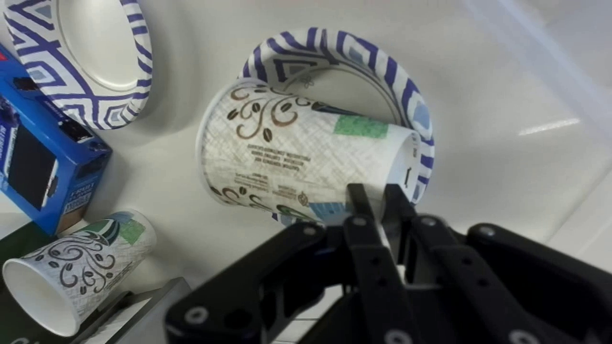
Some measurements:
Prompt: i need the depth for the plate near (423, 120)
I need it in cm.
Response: 18.1 cm

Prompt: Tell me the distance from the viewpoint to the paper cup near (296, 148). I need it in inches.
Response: 7.0 in

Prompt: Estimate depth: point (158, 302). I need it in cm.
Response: 39.0 cm

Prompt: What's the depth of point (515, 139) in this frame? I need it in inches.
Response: 8.8 in

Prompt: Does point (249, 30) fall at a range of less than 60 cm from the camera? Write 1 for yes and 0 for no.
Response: 1

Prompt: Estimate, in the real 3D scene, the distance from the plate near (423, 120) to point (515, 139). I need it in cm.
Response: 8.3 cm

